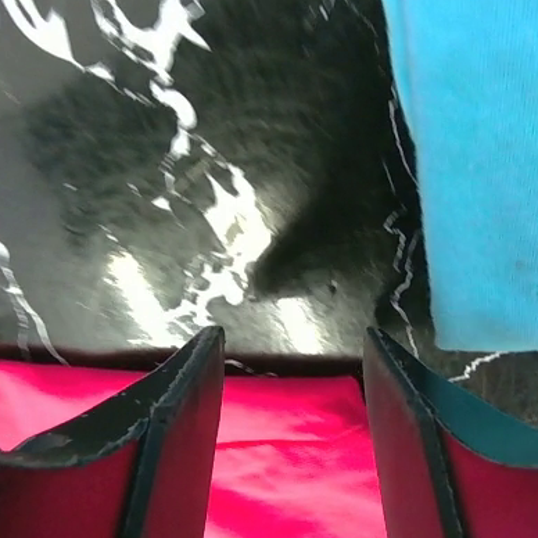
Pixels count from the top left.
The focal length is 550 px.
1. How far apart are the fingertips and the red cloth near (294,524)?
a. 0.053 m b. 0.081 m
b
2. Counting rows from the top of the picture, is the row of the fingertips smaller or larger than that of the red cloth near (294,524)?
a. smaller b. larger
a
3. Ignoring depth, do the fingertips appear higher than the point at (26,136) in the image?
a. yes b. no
b
